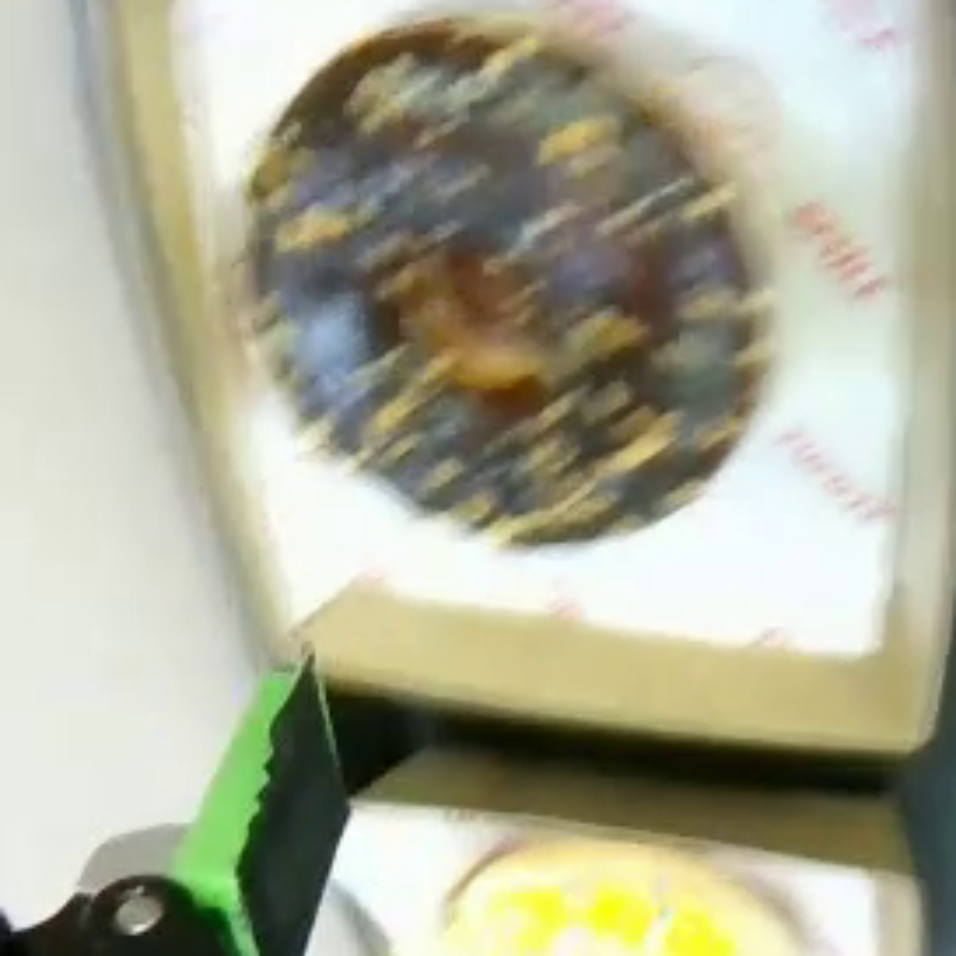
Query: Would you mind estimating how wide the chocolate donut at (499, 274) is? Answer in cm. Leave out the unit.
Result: 8.8
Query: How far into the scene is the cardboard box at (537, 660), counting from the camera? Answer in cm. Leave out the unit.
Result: 23.9
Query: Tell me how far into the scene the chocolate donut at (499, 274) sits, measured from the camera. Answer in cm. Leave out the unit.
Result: 19.4
